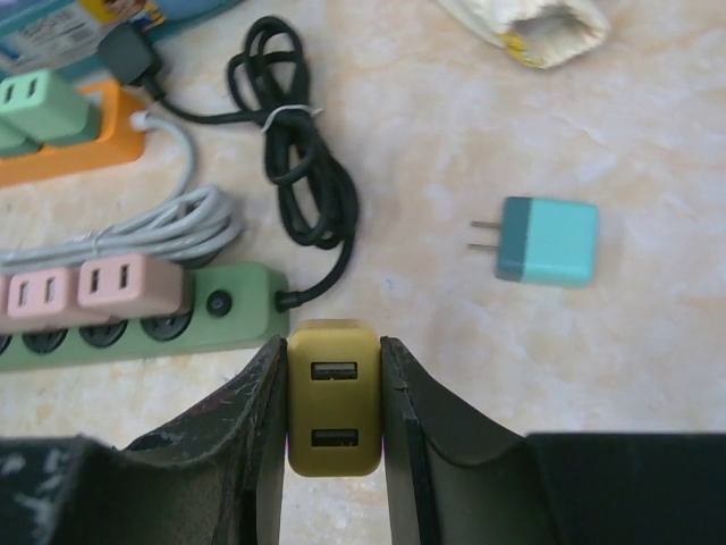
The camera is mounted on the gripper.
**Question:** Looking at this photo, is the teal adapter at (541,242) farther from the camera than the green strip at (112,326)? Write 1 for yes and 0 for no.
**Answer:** 0

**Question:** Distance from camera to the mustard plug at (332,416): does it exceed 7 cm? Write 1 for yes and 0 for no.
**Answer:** 1

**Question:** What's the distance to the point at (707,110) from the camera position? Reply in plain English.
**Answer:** The camera sees the point at (707,110) at a depth of 26.7 cm.

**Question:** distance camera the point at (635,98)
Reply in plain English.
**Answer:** The point at (635,98) has a depth from the camera of 27.8 cm.

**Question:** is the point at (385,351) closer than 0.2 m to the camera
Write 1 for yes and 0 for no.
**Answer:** 1

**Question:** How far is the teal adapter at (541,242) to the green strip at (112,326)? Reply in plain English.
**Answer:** The segment joining the teal adapter at (541,242) and the green strip at (112,326) has a length of 24.8 cm.

